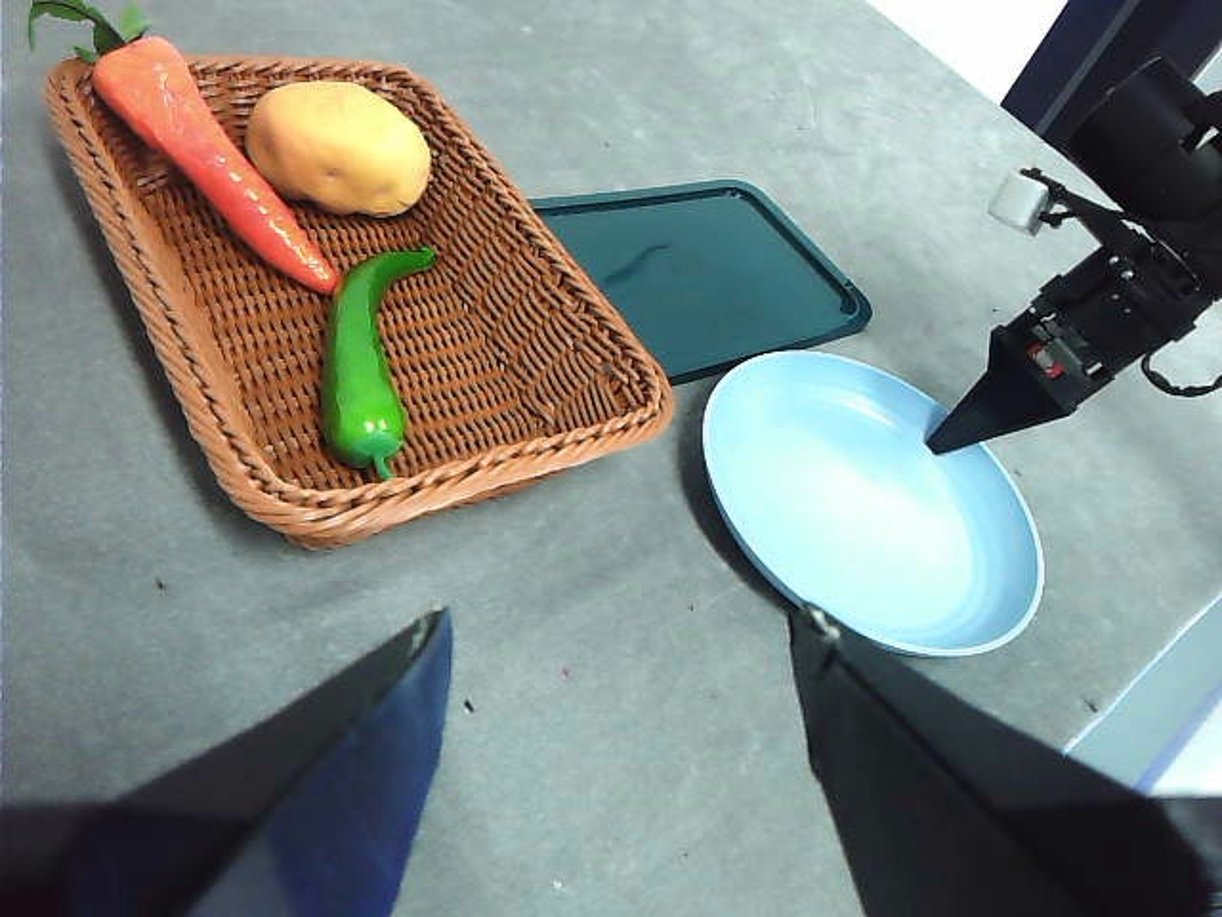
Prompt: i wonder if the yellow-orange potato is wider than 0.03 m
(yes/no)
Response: yes

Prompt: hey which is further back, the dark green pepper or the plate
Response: plate

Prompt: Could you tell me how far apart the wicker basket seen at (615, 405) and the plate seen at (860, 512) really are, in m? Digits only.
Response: 0.163

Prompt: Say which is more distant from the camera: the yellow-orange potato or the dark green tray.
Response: dark green tray

